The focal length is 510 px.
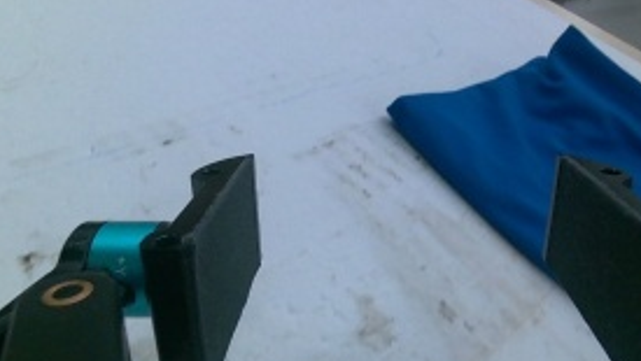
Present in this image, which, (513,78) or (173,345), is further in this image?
(513,78)

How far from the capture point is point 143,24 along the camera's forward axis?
0.298 m

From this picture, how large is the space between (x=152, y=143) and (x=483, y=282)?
0.498ft

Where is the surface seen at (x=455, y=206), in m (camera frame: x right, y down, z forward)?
(0.064, 0.012, 0.234)

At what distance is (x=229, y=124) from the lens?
244 mm

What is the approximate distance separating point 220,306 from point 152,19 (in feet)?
0.861

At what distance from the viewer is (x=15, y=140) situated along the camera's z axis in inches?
8.16

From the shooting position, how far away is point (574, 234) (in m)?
0.094

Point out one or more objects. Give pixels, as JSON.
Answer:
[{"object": "cloth", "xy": [586, 152]}]

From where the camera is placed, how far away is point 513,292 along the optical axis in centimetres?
20.1

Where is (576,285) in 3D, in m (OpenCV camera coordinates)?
(0.049, 0.020, 0.092)

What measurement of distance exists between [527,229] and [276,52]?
7.00 inches

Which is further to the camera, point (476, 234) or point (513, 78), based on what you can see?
point (513, 78)

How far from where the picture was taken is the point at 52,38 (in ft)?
0.875

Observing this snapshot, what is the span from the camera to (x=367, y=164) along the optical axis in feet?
0.801

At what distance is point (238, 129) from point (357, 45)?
5.36 inches

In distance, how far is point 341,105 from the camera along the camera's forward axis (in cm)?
28.0

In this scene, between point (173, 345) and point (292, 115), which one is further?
point (292, 115)
